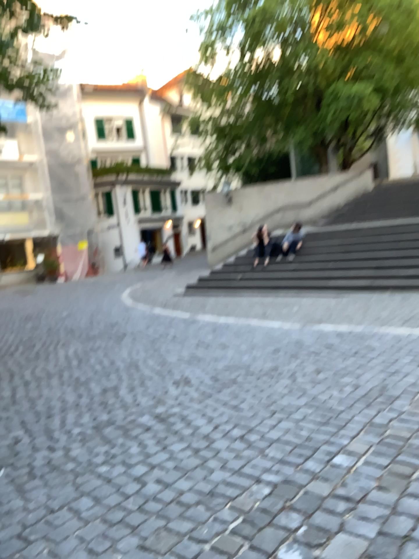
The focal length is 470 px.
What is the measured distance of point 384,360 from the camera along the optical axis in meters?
4.65

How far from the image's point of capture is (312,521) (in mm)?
2180

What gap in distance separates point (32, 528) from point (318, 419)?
6.39 ft

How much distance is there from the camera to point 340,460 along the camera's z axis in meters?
2.73

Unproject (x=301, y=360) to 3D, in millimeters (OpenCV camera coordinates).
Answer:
(972, 911, 4910)

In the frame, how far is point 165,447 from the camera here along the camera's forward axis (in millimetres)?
3129

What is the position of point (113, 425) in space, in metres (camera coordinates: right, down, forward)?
(-0.74, 1.19, 3.64)

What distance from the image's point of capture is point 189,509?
2.40 m

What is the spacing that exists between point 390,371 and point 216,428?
6.15 feet

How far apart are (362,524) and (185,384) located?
8.29 ft

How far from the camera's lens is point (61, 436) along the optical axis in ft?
11.7

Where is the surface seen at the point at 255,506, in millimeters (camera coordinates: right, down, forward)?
(235, 1171, 2352)

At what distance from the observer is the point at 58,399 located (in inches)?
176

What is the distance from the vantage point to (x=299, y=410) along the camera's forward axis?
3.53 m

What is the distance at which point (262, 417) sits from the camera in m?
3.46

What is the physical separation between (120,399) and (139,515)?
192 cm
